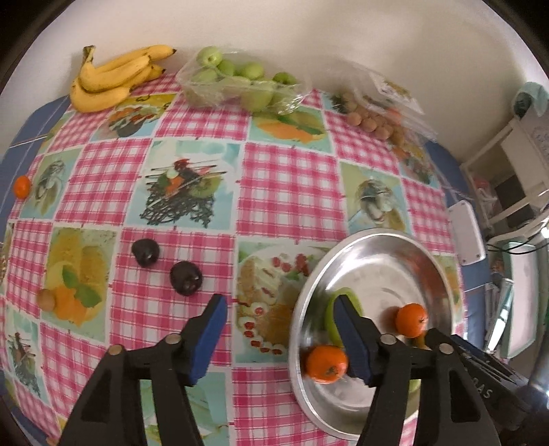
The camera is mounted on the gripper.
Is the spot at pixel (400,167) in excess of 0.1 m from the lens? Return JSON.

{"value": true}

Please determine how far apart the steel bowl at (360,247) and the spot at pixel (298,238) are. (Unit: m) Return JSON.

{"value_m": 0.065}

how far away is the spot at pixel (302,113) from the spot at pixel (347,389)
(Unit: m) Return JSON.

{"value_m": 0.378}

